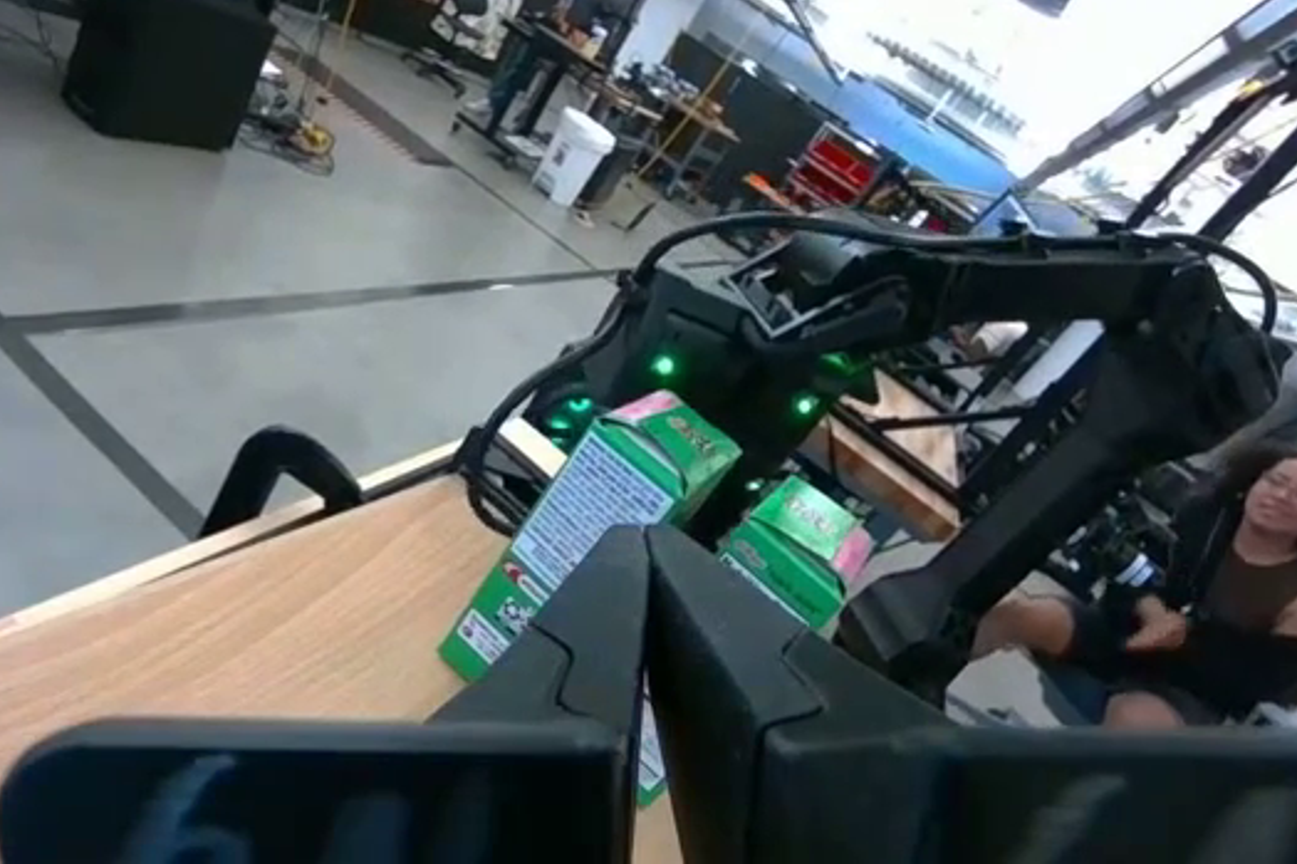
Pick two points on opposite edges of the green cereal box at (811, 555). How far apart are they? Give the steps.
True span: about 4.2 cm
Edge pixels: (751, 510), (848, 583)
Span in pixels = sqrt((848 - 751)^2 + (583 - 510)^2) = 121 px
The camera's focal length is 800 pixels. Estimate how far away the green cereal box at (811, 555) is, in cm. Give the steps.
Distance from the camera = focal length * true span / span in pixels = 800 * 4.2 / 121 = 27.8 cm
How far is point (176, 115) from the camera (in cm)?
291.6
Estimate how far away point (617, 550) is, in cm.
9.6
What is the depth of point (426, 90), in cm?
561.0
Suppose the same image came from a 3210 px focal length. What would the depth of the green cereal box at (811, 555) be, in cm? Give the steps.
Distance from the camera = focal length * true span / span in pixels = 3210 * 4.2 / 121 = 111.4 cm
